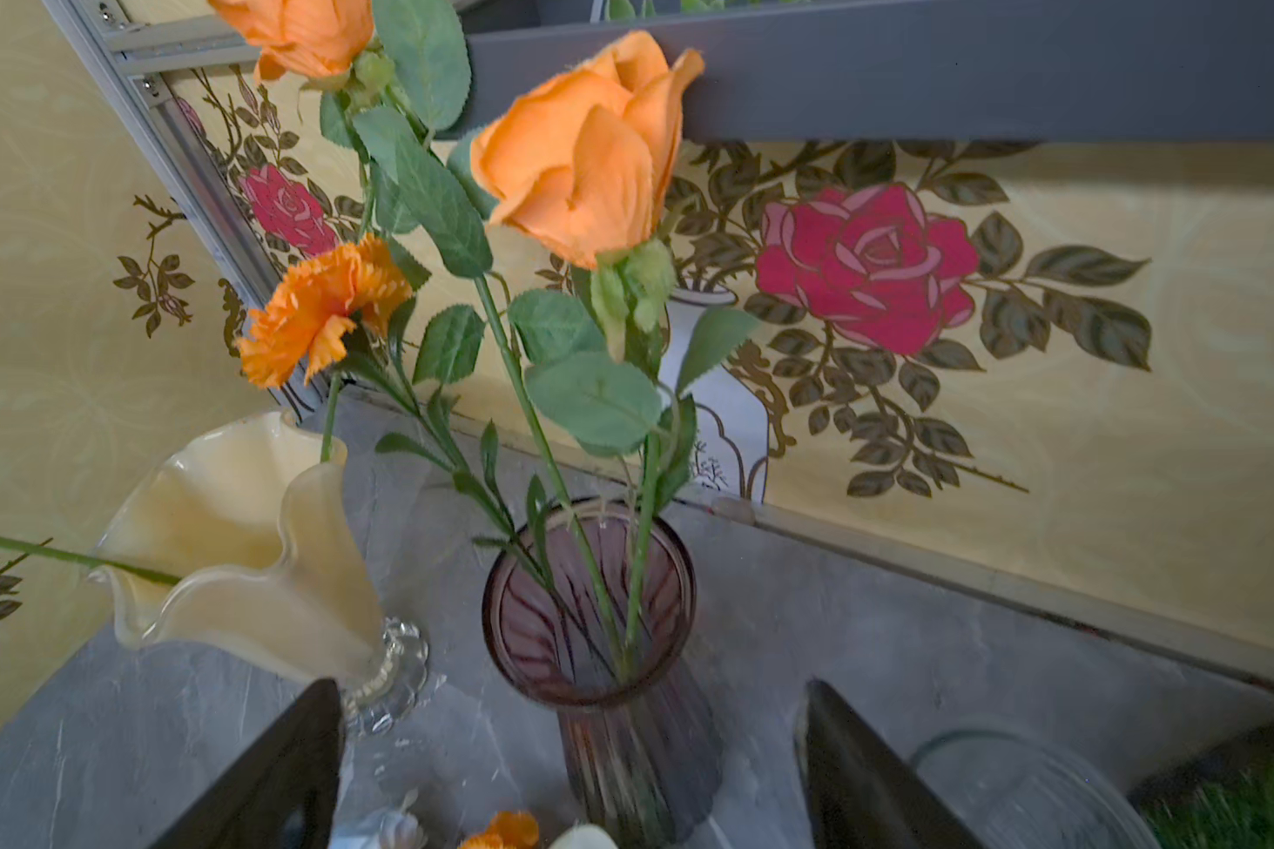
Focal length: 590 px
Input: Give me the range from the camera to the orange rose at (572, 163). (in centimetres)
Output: Roughly 16.3 centimetres from the viewpoint.
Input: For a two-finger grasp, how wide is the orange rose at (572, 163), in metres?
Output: 0.051 metres, roughly.
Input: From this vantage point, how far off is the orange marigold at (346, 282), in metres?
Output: It's roughly 0.224 metres from the lens.
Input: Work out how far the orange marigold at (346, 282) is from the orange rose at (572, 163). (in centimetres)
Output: Straight line: 10.7 centimetres.
